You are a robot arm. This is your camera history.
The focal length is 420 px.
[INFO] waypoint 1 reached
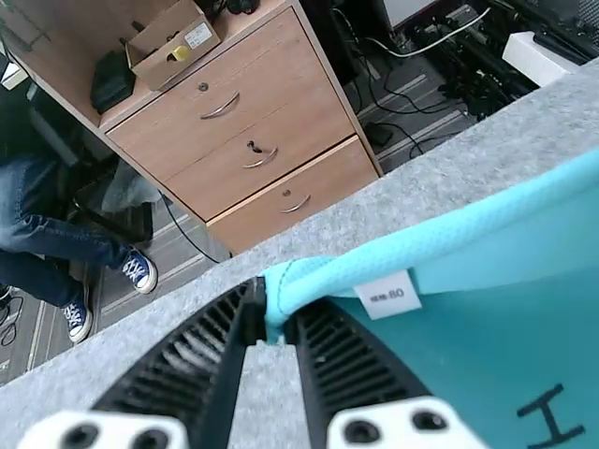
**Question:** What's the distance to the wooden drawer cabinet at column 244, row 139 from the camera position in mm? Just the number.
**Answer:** 1076

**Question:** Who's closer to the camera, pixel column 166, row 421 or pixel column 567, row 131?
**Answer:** pixel column 166, row 421

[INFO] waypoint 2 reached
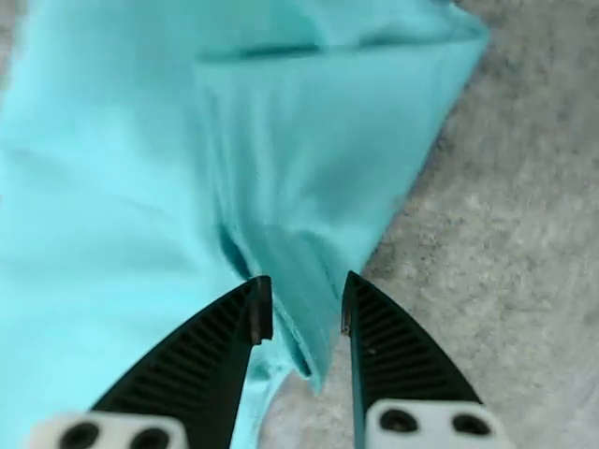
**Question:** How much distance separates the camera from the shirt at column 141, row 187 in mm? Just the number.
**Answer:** 158

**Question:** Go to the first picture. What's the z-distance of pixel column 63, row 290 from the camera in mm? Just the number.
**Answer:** 1625

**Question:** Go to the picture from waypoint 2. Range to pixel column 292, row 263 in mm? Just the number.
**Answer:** 159

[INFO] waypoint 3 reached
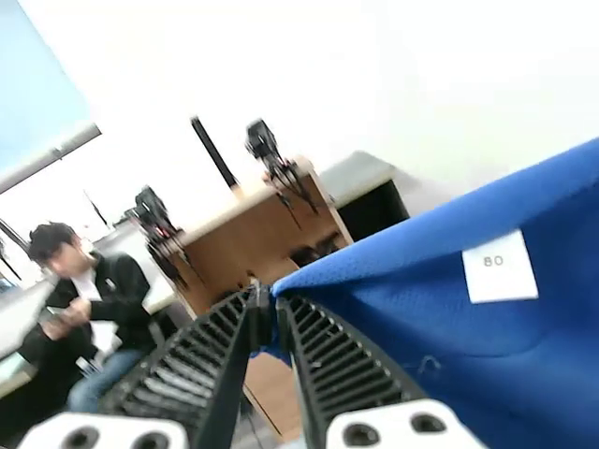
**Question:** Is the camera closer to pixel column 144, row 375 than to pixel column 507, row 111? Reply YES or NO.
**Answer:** YES.

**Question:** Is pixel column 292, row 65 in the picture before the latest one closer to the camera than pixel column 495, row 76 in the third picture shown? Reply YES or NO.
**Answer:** YES.

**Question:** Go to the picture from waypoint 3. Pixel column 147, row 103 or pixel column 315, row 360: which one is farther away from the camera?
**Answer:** pixel column 147, row 103

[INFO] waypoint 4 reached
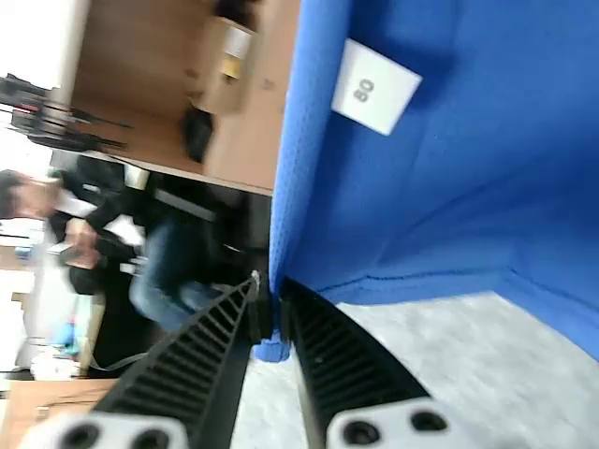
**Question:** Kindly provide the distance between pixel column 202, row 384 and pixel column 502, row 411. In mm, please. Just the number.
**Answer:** 158

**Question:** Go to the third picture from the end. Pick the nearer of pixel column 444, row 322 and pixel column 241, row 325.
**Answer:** pixel column 241, row 325

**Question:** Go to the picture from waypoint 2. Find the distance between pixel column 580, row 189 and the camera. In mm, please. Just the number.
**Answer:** 158

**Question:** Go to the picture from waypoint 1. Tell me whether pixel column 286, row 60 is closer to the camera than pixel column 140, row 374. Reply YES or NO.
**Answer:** NO.

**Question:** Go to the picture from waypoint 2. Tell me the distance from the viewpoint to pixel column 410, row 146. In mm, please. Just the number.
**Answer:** 144

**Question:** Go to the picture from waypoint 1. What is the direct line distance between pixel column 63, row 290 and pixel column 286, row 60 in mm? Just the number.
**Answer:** 1253

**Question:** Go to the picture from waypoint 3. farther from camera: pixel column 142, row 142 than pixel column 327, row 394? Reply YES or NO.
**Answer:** YES.

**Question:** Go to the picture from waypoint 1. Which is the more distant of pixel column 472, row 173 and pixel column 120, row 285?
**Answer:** pixel column 120, row 285

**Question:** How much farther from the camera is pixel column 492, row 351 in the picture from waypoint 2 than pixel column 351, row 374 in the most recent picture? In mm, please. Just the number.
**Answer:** 96

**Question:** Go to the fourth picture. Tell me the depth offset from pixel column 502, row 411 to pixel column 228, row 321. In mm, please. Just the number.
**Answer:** -79

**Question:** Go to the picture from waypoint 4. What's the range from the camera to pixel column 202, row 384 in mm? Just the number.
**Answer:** 87

